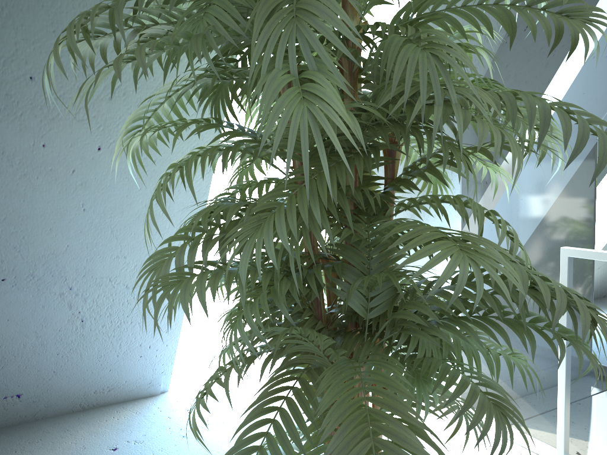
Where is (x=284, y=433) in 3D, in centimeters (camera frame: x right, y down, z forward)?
(-3, 35, 89)

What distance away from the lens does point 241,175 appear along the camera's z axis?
1258 millimetres

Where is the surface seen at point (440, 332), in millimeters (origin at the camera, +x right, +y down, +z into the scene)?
(226, 174, 870)

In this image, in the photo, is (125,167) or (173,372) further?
(173,372)

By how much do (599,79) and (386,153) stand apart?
3.90 ft

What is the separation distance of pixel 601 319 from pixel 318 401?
1.73 ft

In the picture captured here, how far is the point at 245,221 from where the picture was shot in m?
0.84

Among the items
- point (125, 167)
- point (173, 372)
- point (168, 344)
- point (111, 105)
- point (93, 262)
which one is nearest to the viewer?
point (111, 105)

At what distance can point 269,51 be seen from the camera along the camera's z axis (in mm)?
691

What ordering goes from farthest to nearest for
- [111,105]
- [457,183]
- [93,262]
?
[457,183]
[93,262]
[111,105]

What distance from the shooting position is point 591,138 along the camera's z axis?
5.97ft

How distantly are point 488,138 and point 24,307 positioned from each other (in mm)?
1981

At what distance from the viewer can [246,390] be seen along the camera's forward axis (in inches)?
111

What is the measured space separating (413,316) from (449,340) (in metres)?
0.07

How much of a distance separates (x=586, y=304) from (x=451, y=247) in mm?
284

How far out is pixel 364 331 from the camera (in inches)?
40.0

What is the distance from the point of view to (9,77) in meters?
1.45

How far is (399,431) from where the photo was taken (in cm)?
70

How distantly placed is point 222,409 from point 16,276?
3.85 ft

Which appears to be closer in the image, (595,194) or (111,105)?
(111,105)

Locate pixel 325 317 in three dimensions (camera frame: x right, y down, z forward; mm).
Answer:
(45, 183, 1061)

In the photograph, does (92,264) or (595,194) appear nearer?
(595,194)

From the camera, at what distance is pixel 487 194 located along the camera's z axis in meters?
2.23
